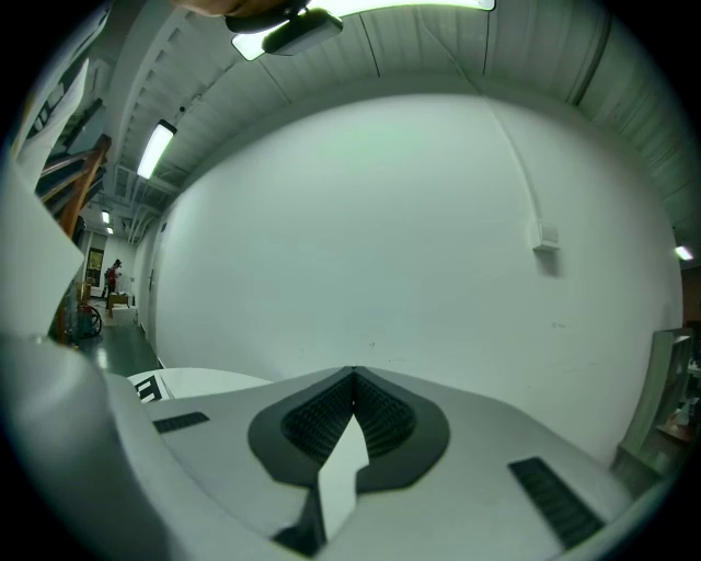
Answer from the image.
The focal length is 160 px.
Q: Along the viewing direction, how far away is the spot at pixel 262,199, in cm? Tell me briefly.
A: 73.7 cm or so.
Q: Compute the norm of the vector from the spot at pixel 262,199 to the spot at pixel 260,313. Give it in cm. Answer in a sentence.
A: They're about 56.7 cm apart.
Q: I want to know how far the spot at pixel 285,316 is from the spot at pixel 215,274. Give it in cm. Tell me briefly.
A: Approximately 61.4 cm.
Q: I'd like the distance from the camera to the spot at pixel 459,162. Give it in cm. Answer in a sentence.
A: The spot at pixel 459,162 sits about 43.7 cm away.
